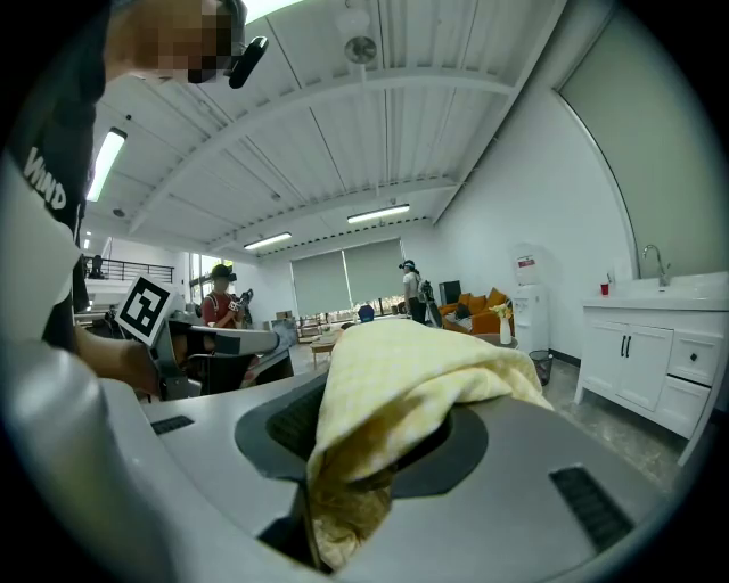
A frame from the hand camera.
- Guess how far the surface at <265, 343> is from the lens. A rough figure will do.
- 0.2m
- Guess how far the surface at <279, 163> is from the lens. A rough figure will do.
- 1.8m
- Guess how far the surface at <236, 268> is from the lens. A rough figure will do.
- 5.3m
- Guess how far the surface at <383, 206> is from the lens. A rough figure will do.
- 3.5m
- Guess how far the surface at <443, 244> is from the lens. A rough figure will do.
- 4.1m
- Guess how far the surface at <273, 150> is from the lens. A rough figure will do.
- 1.6m
